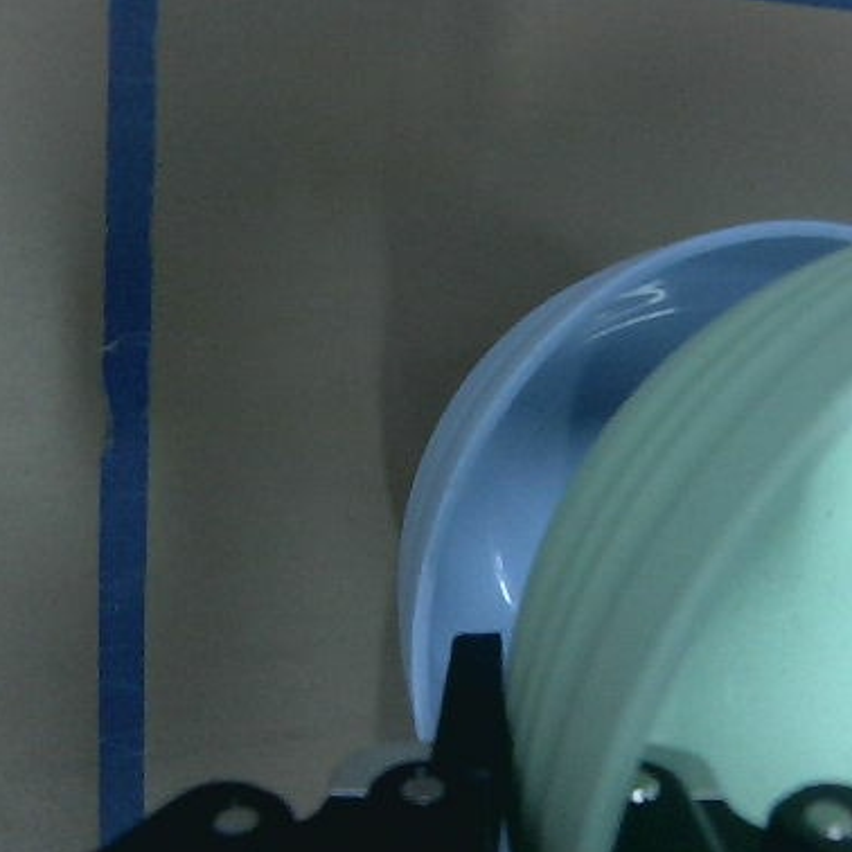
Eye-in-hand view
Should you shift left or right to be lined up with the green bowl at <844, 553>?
For the green bowl at <844, 553>, it's right.
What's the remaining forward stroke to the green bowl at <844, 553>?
0.008 meters.
